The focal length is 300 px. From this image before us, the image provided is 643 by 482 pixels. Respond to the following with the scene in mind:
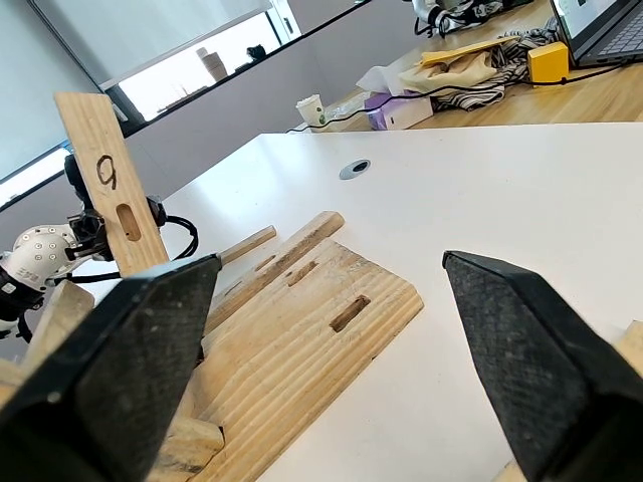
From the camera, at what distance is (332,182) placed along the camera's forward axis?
540 millimetres

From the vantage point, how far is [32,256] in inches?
12.84

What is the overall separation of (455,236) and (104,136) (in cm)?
33.7

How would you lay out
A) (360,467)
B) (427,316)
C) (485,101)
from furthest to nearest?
(485,101)
(427,316)
(360,467)

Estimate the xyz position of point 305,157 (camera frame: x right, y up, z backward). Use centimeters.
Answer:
(-5.3, 21.5, -70.5)

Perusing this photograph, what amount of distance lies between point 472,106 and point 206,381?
1.884ft

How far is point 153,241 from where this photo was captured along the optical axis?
11.34 inches

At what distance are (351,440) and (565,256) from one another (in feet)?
0.675

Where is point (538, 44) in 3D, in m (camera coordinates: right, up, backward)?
(0.349, 0.343, -0.504)

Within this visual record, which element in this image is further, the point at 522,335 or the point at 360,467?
the point at 360,467

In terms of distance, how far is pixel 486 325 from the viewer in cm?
7.6

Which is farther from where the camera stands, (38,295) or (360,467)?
(38,295)

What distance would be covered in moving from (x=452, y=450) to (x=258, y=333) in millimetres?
172

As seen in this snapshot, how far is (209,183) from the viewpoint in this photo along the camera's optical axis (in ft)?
3.109

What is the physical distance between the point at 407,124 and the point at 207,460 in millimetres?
592

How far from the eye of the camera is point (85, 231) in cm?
27.4

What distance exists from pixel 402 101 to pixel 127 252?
1.700 ft

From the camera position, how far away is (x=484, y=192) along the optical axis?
330mm

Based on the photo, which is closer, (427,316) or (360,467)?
(360,467)

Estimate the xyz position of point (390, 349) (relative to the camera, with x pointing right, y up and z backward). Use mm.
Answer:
(48, -78, -236)

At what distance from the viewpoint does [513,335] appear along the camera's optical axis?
0.215 feet

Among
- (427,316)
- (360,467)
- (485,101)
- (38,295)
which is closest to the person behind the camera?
(360,467)

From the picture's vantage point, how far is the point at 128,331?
0.196 feet
